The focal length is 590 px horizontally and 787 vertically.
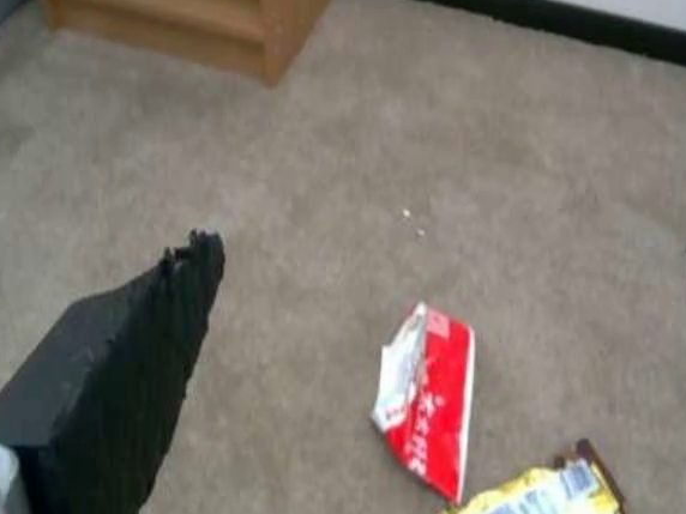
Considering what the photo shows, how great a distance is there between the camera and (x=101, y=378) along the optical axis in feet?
0.285

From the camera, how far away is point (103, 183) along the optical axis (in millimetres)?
795

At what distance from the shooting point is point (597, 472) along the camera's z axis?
1.753ft

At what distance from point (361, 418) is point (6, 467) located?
1.740 feet

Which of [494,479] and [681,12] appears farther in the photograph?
[681,12]

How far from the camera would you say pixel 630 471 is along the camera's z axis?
1.801 feet

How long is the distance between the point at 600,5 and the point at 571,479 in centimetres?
74.1

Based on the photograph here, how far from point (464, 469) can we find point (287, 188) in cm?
37.8

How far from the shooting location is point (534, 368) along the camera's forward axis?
2.044 ft

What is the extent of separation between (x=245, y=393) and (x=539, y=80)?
0.653 metres

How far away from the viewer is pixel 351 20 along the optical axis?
3.520 ft

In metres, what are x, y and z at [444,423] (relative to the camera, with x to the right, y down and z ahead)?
(0.101, 0.123, 0.568)

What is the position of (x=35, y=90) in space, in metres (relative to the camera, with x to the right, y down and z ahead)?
(-0.448, -0.184, 0.919)

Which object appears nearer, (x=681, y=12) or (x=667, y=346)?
(x=667, y=346)

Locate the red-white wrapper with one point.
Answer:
(426,399)

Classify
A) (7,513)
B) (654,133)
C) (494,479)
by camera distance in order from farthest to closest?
(654,133) > (494,479) > (7,513)

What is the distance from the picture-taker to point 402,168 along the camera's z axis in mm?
825

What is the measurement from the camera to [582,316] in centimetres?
66.6
